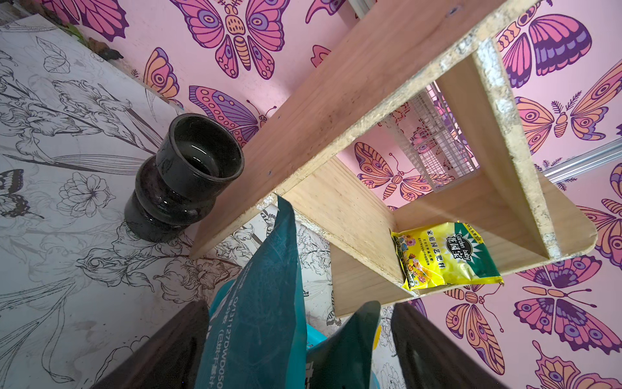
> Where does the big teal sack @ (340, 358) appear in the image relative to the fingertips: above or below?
In the image, the big teal sack @ (340, 358) is below the fingertips.
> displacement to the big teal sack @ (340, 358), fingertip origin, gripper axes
Estimate: 1.0 inches to the right, 2.5 inches down and 0.6 inches forward.
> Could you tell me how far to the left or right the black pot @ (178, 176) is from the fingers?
Maybe 5.2 inches to the left.
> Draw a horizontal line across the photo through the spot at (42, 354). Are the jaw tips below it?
No.
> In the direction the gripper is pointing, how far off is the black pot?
Roughly 6.1 inches ahead of the tips.
